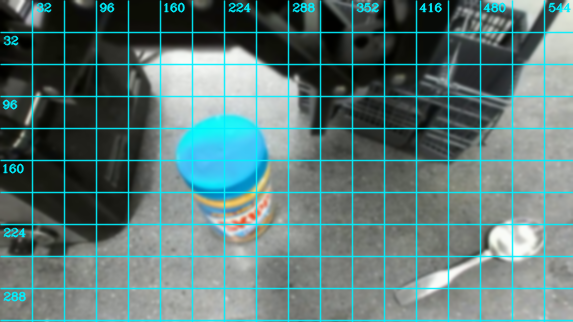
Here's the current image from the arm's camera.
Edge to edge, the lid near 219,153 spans 0.068 m.
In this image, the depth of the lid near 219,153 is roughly 0.254 m.
